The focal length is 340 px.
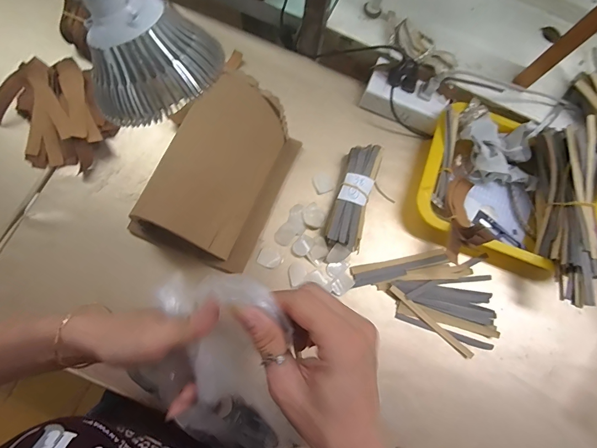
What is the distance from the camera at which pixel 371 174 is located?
46.0 centimetres

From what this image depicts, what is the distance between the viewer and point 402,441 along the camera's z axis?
40.7 cm

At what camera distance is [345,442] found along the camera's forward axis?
198 mm

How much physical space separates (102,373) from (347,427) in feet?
1.087

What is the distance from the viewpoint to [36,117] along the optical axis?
445mm

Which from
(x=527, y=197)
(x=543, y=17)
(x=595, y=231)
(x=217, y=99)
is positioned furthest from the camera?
(x=543, y=17)

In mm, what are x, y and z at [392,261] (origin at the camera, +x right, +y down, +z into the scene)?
(128, 51, 461)

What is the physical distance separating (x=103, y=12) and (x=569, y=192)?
0.527 meters

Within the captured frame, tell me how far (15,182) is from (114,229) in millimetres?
150

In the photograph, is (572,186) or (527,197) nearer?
(572,186)

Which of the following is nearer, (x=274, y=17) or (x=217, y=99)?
(x=217, y=99)

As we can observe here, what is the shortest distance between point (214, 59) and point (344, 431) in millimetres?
243

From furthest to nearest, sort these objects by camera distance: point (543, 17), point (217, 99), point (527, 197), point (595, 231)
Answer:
1. point (543, 17)
2. point (527, 197)
3. point (595, 231)
4. point (217, 99)

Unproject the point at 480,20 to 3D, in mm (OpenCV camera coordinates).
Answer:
(286, -319, 533)

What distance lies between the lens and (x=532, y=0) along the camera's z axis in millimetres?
546

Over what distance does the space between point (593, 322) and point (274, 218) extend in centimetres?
46.0

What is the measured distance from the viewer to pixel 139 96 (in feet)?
0.676

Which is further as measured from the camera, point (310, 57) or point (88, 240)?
point (310, 57)

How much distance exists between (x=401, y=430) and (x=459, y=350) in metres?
0.124

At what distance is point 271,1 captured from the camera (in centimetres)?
50.3

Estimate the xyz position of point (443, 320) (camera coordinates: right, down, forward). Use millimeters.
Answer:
(191, 127, 447)

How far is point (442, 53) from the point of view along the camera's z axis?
0.491m

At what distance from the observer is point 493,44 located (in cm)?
52.7
